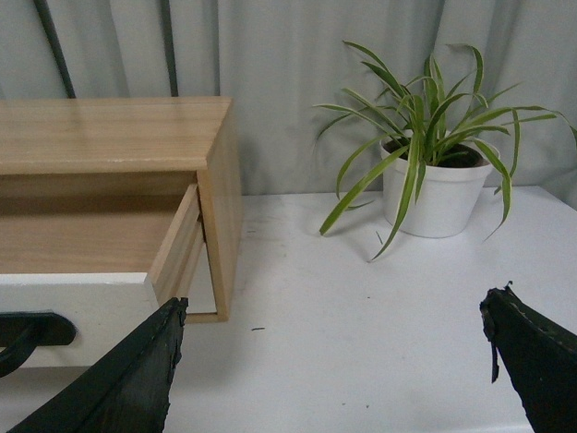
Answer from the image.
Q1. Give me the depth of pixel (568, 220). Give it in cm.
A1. roughly 63.0cm

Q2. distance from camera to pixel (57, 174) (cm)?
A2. roughly 34.0cm

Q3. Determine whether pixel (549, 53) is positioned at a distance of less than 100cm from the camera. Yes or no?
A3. yes

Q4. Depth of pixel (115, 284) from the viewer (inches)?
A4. roughly 8.3in

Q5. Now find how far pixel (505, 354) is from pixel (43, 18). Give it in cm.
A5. roughly 68.1cm

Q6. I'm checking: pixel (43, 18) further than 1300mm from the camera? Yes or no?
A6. no

